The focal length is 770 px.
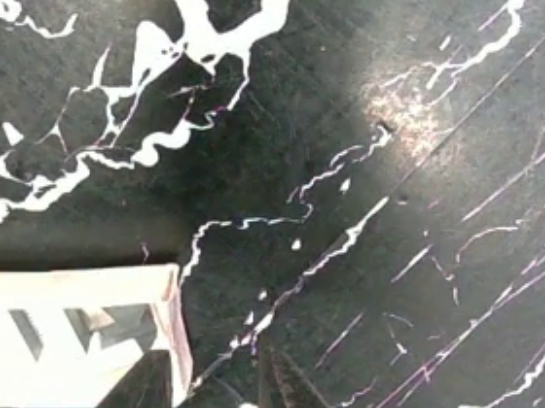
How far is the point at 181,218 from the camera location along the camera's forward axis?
6.26 inches

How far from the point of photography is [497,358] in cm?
17.8

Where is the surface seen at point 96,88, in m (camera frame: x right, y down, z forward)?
(-0.033, -0.022, 0.144)

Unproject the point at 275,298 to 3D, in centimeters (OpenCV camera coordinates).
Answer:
(0.0, 2.1, 16.9)

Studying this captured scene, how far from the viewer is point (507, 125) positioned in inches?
5.81

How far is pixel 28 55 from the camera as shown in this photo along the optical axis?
0.462 feet

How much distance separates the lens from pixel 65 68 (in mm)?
142

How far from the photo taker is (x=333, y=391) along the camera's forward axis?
184 mm

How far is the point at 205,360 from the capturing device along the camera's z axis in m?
0.179

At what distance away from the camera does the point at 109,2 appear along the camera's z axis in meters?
0.136

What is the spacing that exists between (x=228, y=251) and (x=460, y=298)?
5.2cm

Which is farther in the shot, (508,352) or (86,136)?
(508,352)

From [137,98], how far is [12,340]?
60mm

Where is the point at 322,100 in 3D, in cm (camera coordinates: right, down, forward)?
(0.9, -1.9, 14.5)

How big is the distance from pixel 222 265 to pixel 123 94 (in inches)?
1.70

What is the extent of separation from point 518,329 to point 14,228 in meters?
0.113

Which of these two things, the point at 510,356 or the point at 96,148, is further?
the point at 510,356

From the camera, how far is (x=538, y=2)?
0.446 ft

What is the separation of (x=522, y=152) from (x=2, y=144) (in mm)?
101

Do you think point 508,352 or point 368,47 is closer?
point 368,47

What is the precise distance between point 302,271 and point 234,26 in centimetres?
5.5
